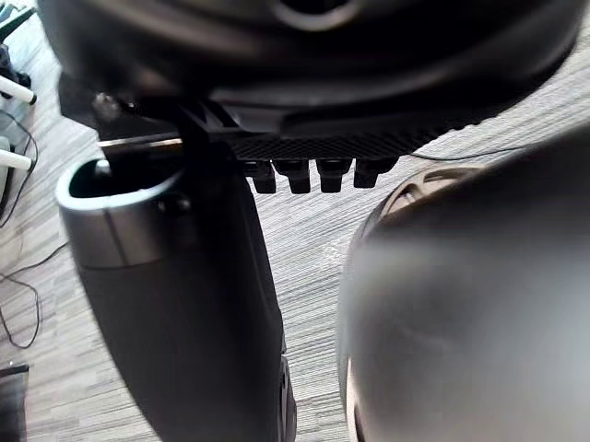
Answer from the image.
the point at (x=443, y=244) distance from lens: 2.7 in
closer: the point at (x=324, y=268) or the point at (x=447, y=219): the point at (x=447, y=219)
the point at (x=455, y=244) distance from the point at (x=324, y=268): 21.2 in
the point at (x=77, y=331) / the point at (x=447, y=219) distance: 45.5 in
